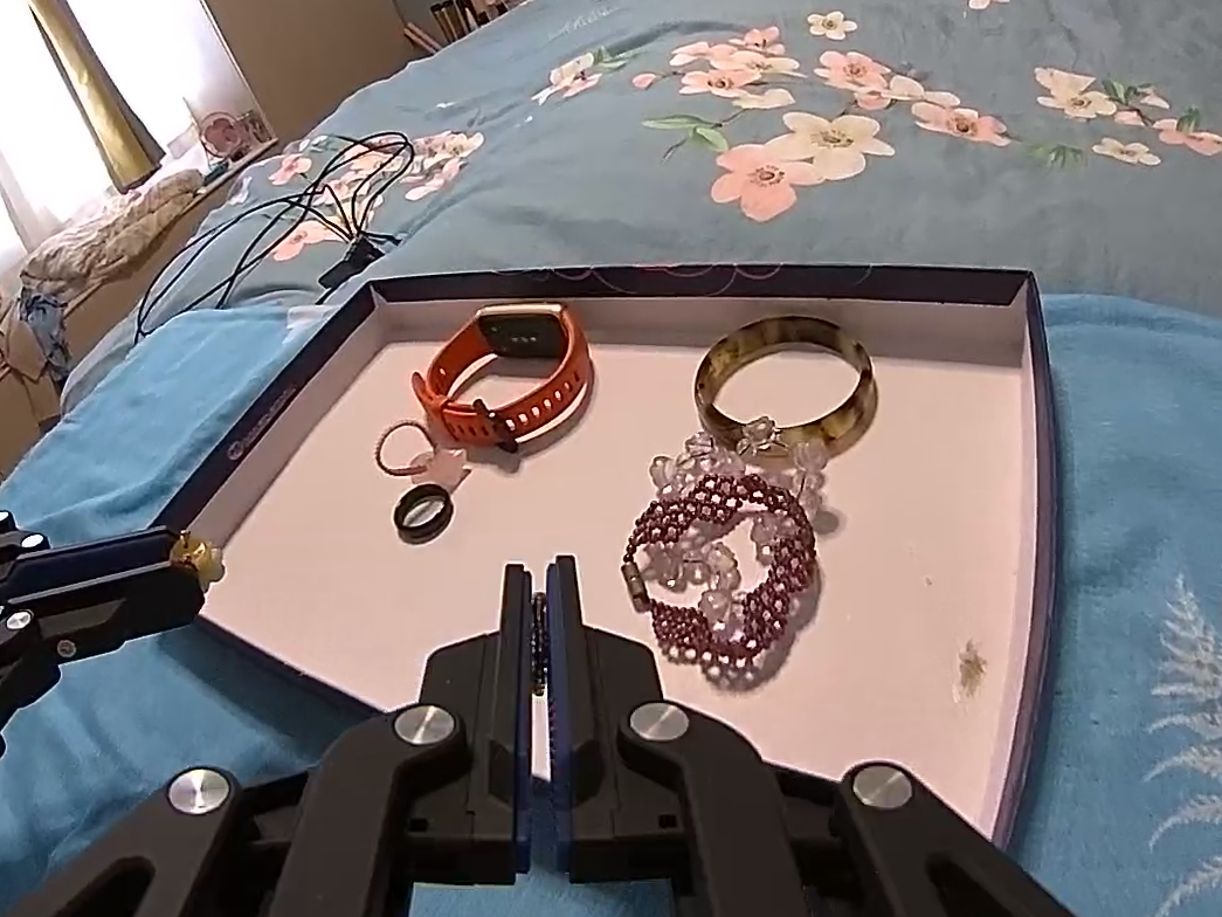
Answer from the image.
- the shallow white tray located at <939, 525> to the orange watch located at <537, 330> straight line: 16.9 centimetres.
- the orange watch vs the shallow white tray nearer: The shallow white tray.
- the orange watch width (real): 6.6 centimetres.
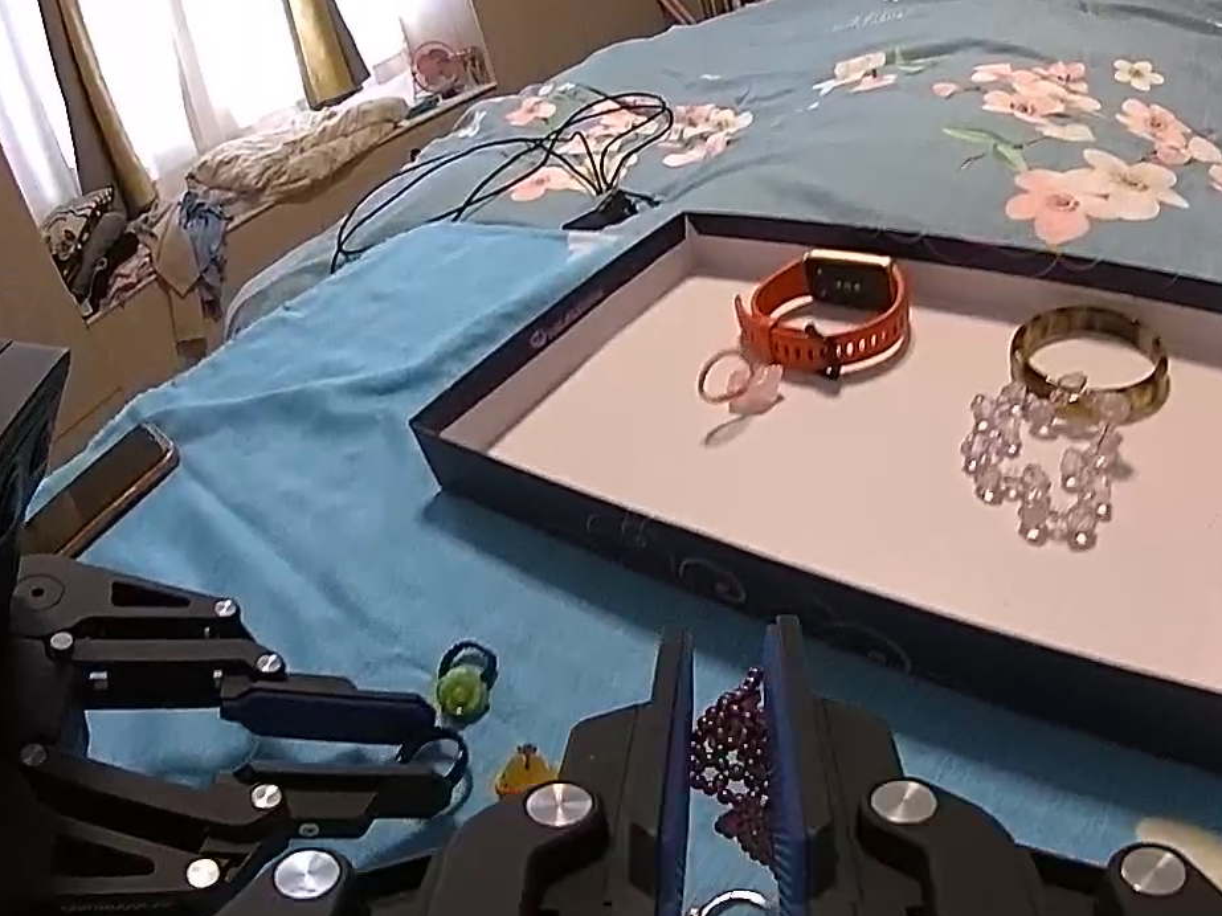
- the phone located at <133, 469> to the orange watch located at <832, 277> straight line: 38.6 centimetres.
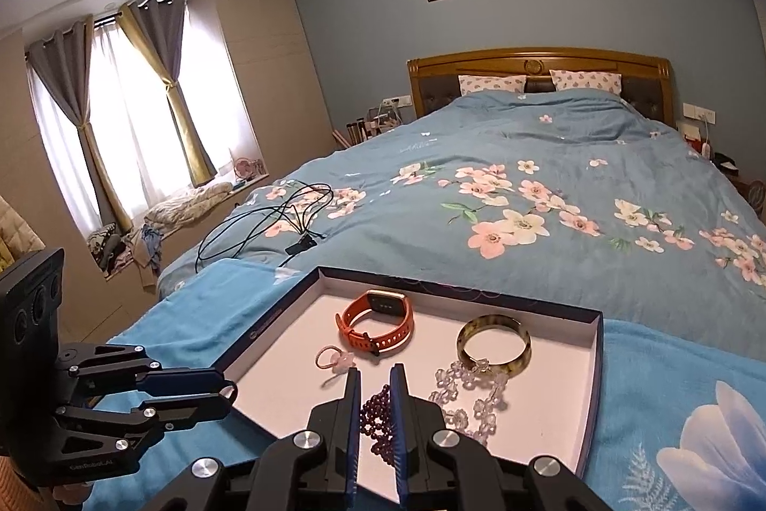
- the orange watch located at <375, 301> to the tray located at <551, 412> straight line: 18.8 centimetres.
